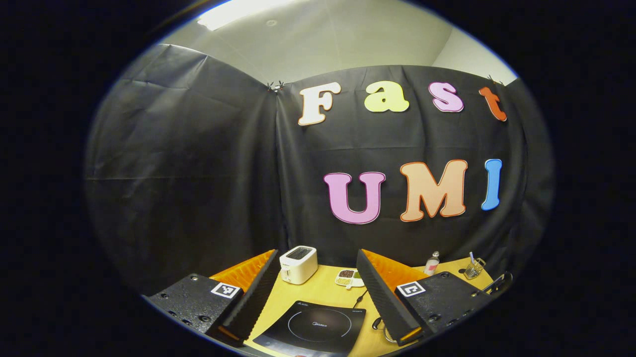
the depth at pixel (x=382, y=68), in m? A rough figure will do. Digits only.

0.76

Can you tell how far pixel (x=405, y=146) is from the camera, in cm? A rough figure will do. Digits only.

73

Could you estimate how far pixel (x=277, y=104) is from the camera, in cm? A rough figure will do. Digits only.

113

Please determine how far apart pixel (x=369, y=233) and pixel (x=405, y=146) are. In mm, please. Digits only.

567

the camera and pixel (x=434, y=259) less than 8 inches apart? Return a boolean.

false

